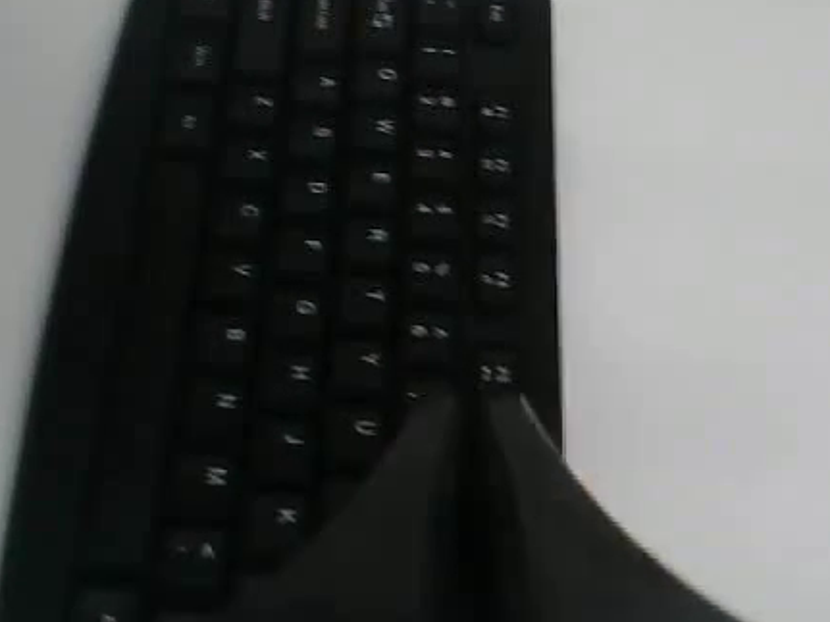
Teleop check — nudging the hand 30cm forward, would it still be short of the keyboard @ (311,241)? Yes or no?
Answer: no
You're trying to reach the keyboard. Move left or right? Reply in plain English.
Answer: To grasp the keyboard, the jaws have to slide left.
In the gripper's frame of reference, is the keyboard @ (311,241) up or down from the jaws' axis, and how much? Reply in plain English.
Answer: In the tool frame, the vertical correction needed to align with the keyboard @ (311,241) is 2.2cm down.
